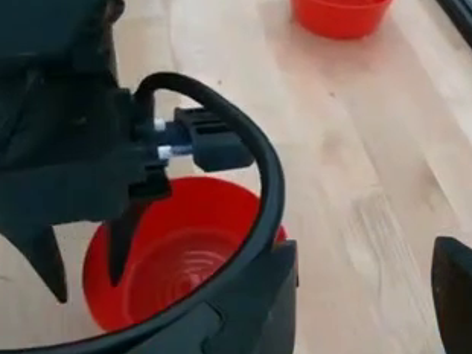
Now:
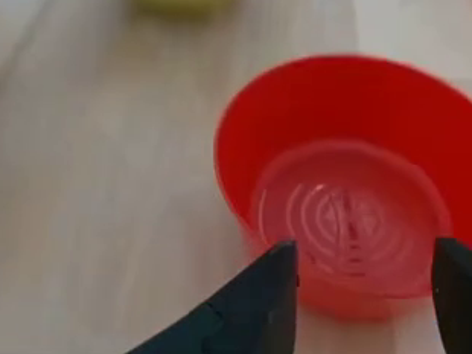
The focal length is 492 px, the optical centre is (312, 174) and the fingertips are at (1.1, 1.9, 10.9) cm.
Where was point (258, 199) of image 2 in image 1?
[121, 294]
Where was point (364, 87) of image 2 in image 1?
[185, 199]
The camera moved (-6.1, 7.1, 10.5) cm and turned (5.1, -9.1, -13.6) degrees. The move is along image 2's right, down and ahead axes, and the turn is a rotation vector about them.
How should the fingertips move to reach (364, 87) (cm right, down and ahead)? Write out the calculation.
Same point in image 1: (185, 199)
Lens distortion: small
Without the rotation = (185, 199) rotated by (-5.1, 9.1, 13.6) degrees = (257, 221)
Disparity in y = 221 - 87 = 134 px
Pixels from centre = 221 - 174 = 47 px
Depth = (focal length × move down - pixels from centre × move ahead) / disparity = (492 × 7.1 - 47 × 10.5) / 134 = (3493.2 - 493.5) / 134 = 2999.7 / 134 = 22.4 cm
Right of the camera = (x - centre x) × depth / focal length = (364 - 312) × 22.4 / 492 = 2.4 cm
Down from the camera = (y - centre y) × depth / focal length = (87 - 174) × 22.4 / 492 = -4.0 cm
From the fingertips = (right, down, depth) - fingertips = (2.4, -4.0, 22.4) - (1.1, 1.9, 10.9) = (1.3, -5.9, 11.5) cm
Would the fingertips close on that exact spot? no
